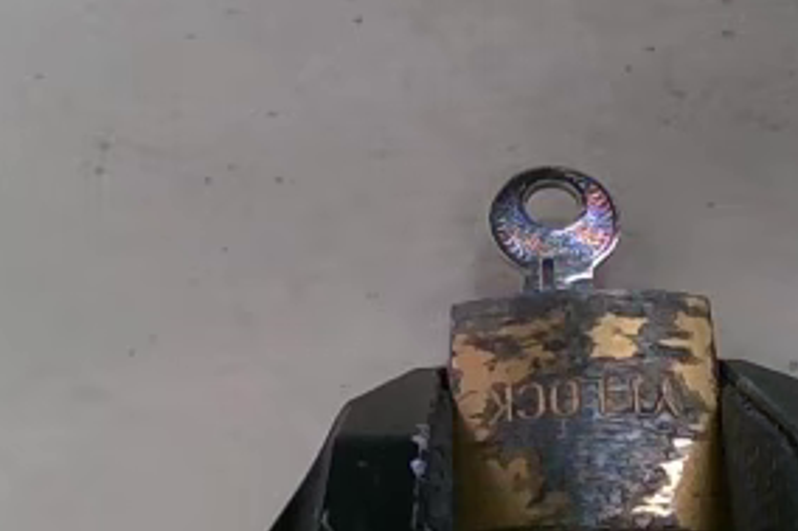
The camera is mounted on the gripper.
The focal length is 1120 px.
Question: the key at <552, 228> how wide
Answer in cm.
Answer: Approx. 1.1 cm

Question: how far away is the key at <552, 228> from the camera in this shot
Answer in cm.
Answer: Approx. 10.9 cm

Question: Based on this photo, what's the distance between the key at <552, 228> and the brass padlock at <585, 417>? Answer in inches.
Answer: Approx. 0.9 in

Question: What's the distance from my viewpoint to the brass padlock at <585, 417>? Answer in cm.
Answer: Approx. 9.2 cm

